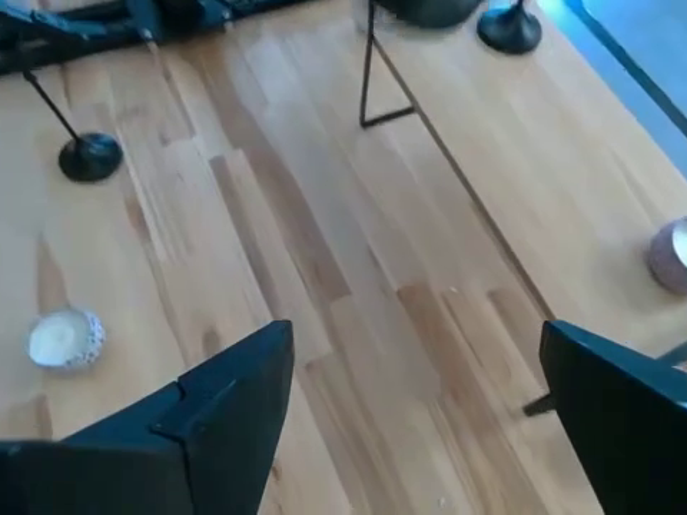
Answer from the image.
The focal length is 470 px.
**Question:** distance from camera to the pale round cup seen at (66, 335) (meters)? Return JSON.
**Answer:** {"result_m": 0.436}

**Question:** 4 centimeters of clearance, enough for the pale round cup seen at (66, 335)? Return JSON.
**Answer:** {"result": false}

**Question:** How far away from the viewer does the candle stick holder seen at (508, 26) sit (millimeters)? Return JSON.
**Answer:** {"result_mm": 476}

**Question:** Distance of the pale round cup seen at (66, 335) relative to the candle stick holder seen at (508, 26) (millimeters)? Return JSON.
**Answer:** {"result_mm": 533}

